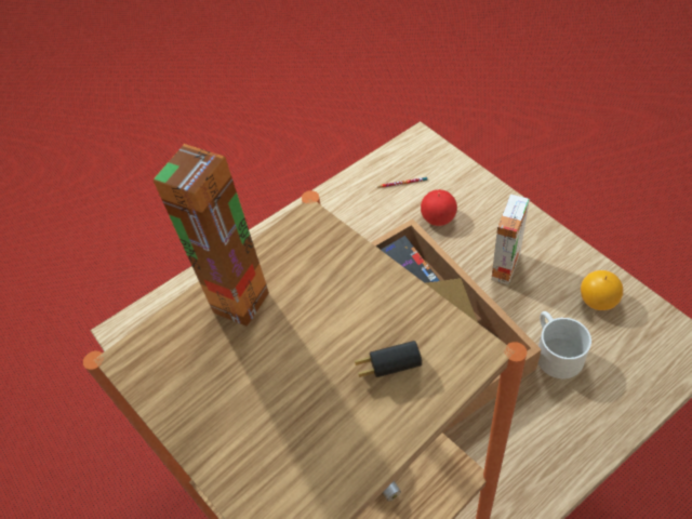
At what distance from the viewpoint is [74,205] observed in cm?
270.4

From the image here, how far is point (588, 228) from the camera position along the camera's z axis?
2.40 metres

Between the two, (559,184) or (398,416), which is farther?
(559,184)

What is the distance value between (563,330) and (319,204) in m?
0.76

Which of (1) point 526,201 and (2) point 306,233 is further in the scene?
(1) point 526,201

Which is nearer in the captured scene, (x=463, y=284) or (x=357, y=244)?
(x=357, y=244)

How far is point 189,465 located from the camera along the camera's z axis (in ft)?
1.98

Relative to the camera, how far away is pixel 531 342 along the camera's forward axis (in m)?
1.30

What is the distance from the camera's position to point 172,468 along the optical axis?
881 millimetres

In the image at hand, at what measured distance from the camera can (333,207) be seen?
164.8 centimetres

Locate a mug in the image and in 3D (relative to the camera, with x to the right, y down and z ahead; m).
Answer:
(563, 344), at (0.427, 0.166, 1.368)

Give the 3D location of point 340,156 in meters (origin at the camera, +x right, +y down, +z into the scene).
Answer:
(-0.023, -0.404, 2.730)

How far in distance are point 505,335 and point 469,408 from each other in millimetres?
171

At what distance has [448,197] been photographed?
153.6 cm

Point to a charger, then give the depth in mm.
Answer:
(393, 359), 627 mm

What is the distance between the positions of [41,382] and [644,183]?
2.17m

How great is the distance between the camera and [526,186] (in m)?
2.54

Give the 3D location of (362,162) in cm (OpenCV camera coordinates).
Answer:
(4.1, -24.0, 172.7)

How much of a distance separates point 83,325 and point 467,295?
147.6 cm

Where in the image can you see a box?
[213, 231]
